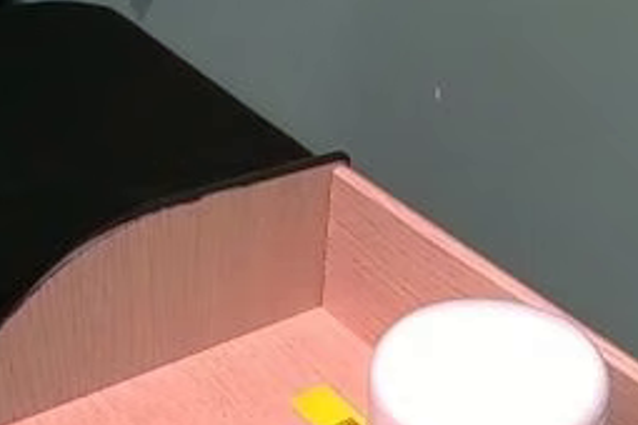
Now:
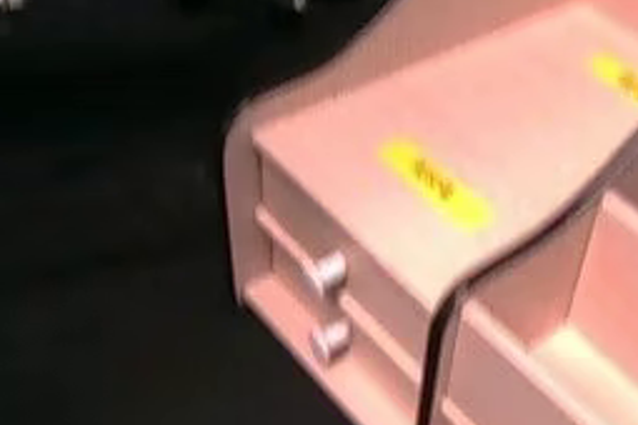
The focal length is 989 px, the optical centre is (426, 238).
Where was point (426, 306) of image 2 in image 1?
out of view
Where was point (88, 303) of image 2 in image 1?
out of view
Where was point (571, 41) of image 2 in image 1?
[284, 367]
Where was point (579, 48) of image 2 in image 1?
[292, 378]
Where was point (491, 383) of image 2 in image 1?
out of view
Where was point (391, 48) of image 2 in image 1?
out of view
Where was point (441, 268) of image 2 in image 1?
out of view
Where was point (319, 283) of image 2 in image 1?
out of view
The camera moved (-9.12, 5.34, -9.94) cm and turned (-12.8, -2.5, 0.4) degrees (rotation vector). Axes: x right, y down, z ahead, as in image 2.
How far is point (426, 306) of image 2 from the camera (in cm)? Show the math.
Match in image 1: out of view, so can't triangulate
Depth ≈ 30.1 cm
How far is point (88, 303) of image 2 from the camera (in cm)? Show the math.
Match in image 1: out of view, so can't triangulate
Depth ≈ 39.6 cm
